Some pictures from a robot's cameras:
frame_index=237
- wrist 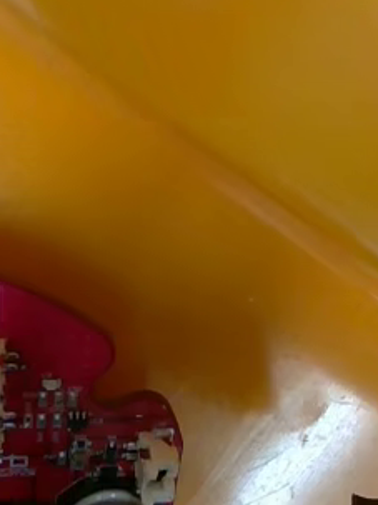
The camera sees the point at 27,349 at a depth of ten centimetres.
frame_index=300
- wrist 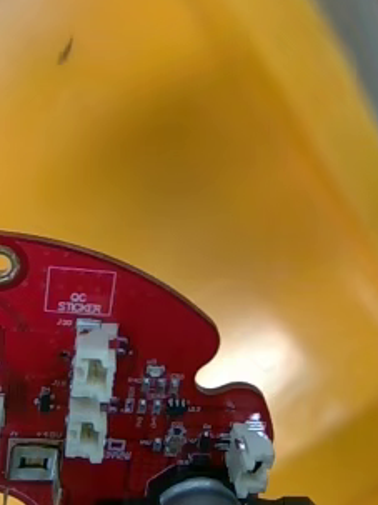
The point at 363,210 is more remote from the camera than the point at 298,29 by two centimetres.
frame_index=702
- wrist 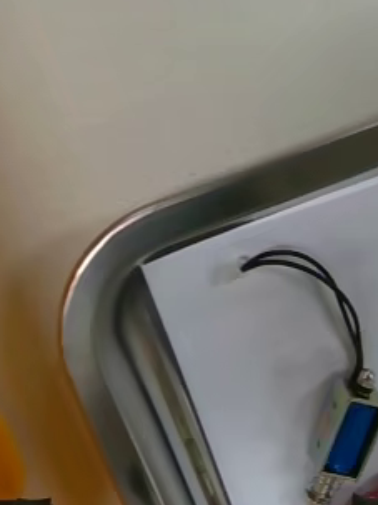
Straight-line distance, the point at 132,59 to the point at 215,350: ten centimetres.
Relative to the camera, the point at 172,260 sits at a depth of twenty-one centimetres.
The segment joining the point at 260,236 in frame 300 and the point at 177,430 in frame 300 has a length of fourteen centimetres.
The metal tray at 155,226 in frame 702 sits eighteen centimetres from the camera.
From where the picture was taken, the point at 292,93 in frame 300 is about fifteen centimetres away.
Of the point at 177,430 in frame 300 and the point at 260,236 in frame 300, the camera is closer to the point at 177,430 in frame 300.
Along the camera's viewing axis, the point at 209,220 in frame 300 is twenty-four centimetres out.
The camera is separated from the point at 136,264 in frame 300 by twenty-four centimetres.
